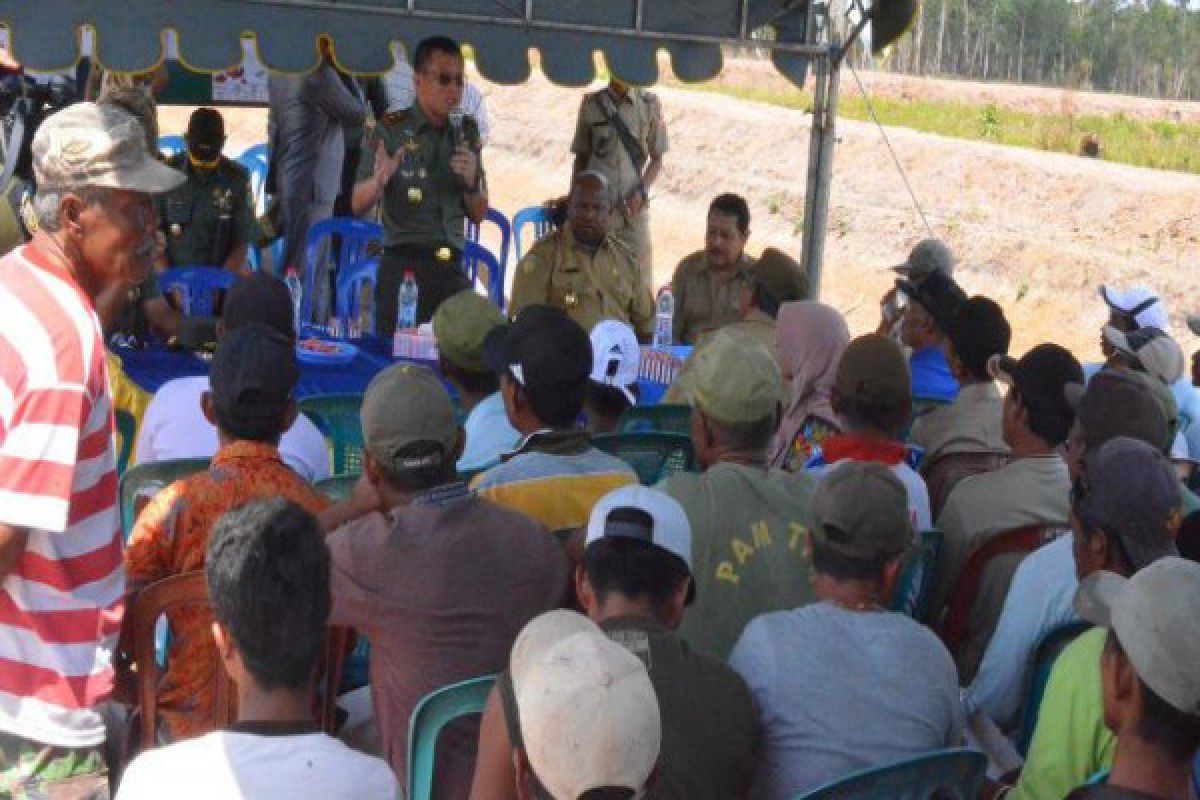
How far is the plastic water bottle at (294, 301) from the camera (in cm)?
715.2
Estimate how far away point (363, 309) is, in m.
8.234
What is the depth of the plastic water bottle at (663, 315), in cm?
793.8
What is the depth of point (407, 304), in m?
7.527
